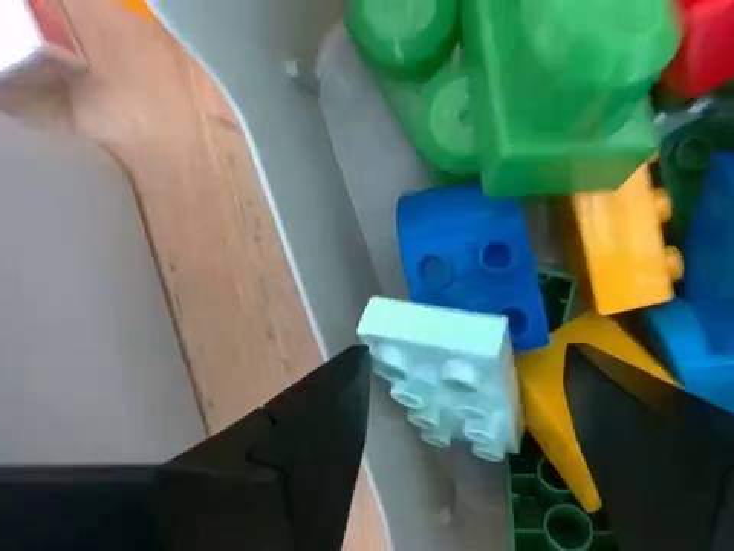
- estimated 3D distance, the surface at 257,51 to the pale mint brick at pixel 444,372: 0.095 m
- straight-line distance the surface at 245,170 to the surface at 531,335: 0.114 m
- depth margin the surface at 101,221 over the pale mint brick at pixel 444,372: 0.059 m
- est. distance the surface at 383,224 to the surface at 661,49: 0.102 m
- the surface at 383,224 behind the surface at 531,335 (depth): 0.050 m
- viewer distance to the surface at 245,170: 0.178 m
